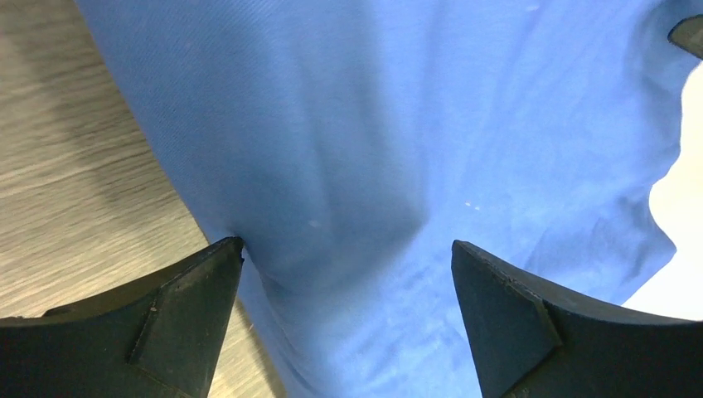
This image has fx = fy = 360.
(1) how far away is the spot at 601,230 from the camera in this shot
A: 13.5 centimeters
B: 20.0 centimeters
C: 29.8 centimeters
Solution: C: 29.8 centimeters
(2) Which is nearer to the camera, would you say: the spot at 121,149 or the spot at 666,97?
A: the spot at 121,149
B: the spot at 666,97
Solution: A: the spot at 121,149
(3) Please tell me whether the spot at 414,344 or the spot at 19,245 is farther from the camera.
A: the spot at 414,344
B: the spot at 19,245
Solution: A: the spot at 414,344
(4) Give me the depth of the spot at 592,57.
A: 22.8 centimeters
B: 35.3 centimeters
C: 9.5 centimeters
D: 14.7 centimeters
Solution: A: 22.8 centimeters
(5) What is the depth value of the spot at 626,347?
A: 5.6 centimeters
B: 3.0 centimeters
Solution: A: 5.6 centimeters
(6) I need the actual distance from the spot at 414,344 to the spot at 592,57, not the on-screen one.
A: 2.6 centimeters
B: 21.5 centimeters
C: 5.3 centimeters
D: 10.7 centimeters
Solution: B: 21.5 centimeters
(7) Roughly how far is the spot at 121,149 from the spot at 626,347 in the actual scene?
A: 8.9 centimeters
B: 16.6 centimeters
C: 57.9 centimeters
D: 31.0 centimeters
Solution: B: 16.6 centimeters
